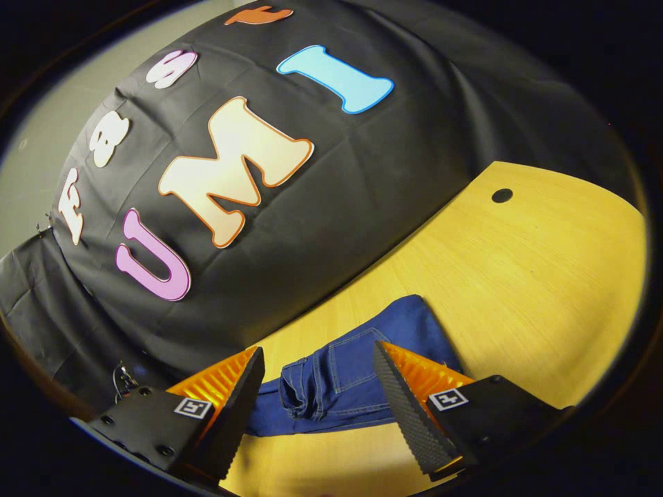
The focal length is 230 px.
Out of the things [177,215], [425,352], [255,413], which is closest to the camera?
[425,352]

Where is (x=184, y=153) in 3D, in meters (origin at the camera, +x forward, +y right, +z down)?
(0.440, -0.381, -0.291)

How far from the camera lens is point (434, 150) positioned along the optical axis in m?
0.473

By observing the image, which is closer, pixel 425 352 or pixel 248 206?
pixel 425 352

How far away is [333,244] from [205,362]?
0.758 m

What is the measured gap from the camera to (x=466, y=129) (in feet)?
1.508

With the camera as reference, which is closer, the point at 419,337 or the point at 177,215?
the point at 419,337

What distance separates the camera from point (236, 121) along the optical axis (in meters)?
0.421

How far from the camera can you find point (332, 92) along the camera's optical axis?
0.397 m

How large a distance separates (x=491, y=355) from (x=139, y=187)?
2.950ft

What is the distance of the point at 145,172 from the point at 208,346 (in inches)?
28.17

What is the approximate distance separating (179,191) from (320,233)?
1.320 feet

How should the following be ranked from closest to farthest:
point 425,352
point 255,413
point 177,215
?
point 425,352, point 255,413, point 177,215

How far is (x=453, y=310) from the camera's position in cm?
30.9

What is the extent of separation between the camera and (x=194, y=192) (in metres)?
0.475

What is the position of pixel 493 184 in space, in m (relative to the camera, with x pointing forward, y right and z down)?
(0.445, 0.429, -0.192)

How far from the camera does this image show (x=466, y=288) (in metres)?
0.321

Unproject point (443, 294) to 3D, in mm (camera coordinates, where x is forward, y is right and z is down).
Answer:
(351, 201, 90)

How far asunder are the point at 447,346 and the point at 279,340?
1.667 feet

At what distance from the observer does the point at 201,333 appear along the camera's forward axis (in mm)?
629

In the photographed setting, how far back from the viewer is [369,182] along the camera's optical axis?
487 mm

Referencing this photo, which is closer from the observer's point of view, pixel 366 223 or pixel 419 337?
pixel 419 337

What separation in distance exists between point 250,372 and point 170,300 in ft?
2.261
